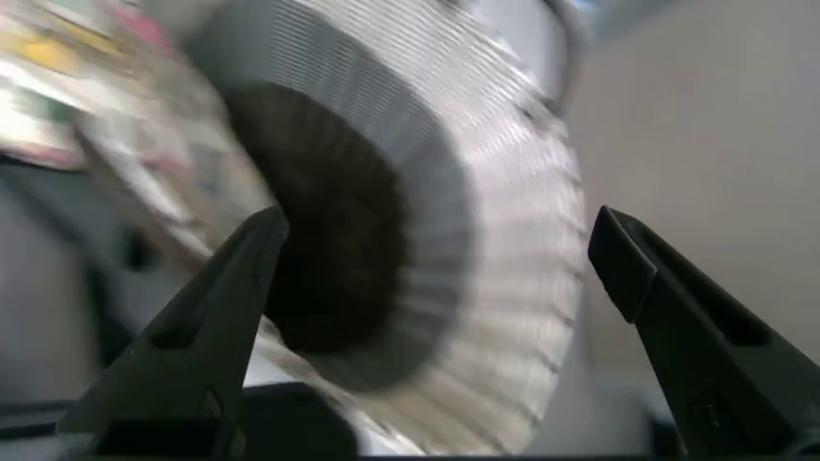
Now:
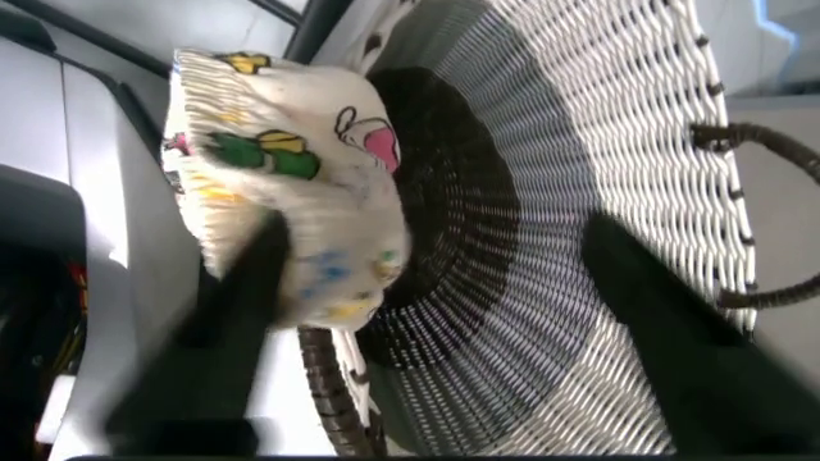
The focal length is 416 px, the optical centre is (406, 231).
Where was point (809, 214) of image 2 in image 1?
[651, 114]
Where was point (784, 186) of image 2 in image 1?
[625, 102]
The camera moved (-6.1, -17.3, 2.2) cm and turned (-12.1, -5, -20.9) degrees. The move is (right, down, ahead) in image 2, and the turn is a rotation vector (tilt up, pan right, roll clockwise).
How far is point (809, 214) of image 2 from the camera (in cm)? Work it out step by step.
In image 1: (651, 114)
Lens distortion: small
Without the rotation = (651, 114) rotated by (12.1, 5, 20.9) degrees = (767, 122)
Disparity in y = 122 − 214 = -92 px
Pixels from centre = 122 − 231 = -109 px
Depth = (focal length × move down − pixels from centre × move ahead) / disparity = (416 × (-17.3) − (-109) × 2.2) / (-92) = (-7196.8 − (-239.8)) / (-92) = -6957 / (-92) = 75.6 cm
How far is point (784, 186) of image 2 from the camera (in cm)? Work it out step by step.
In image 1: (625, 102)
Lens distortion: small
Without the rotation = (625, 102) rotated by (12.1, 5, 20.9) degrees = (746, 98)
Disparity in y = 98 − 186 = -88 px
Pixels from centre = 98 − 231 = -133 px
Depth = (focal length × move down − pixels from centre × move ahead) / disparity = (416 × (-17.3) − (-133) × 2.2) / (-88) = (-7196.8 − (-292.6)) / (-88) = -6904.2 / (-88) = 78.5 cm
